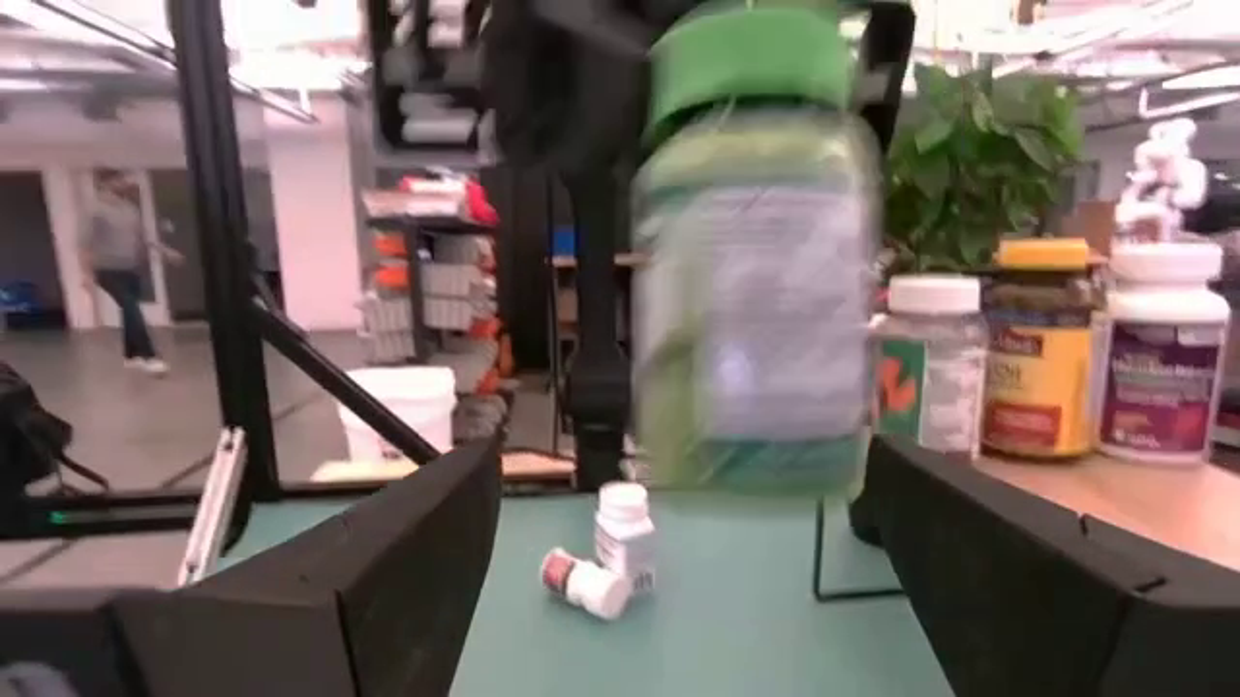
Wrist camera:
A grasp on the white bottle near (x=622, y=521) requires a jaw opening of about 4.6 centimetres.
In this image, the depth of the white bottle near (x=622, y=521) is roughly 49.5 centimetres.
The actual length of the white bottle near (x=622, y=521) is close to 7.2 centimetres.
